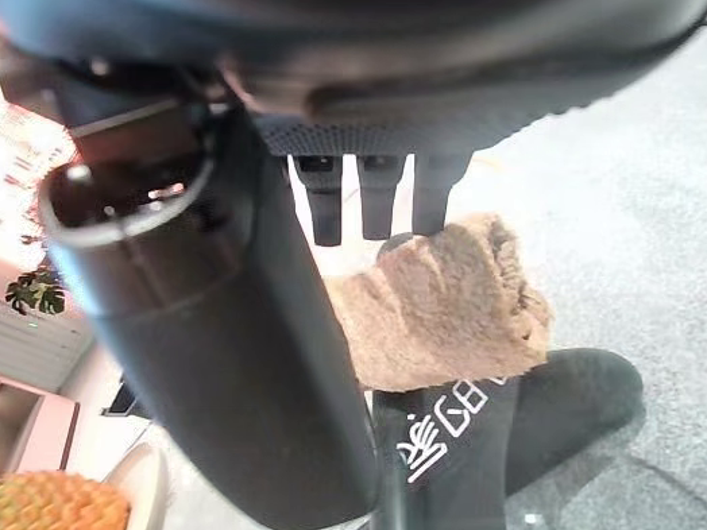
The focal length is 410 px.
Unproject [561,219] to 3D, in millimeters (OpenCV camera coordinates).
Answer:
(337, -75, 675)

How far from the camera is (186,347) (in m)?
0.055

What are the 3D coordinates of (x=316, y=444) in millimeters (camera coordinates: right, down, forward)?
(-7, 31, 71)

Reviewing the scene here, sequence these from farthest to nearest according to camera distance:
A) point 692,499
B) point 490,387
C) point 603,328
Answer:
1. point 603,328
2. point 692,499
3. point 490,387

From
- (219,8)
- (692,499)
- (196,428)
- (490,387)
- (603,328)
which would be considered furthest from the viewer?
(603,328)

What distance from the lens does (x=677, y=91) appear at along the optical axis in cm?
63.7

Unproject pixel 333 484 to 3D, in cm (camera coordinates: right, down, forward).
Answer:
(-0.4, 4.2, 7.7)

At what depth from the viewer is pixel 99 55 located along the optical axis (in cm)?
4.8

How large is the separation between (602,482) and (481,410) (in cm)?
34.7

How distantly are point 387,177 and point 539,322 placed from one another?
0.127m

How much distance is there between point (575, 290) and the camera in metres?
0.589

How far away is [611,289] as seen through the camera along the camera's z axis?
1.815 feet

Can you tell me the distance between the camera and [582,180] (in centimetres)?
68.7

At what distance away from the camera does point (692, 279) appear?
490 mm

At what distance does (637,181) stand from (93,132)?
2.377 feet

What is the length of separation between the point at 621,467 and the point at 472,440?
1.138 feet

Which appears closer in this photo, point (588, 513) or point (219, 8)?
point (219, 8)

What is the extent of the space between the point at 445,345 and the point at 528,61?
0.542ft

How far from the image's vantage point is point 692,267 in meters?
0.498

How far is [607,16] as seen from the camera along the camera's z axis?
4.6 centimetres

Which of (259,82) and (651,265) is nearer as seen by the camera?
(259,82)

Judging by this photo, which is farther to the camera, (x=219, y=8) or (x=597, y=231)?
(x=597, y=231)

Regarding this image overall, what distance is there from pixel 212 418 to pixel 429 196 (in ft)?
0.356
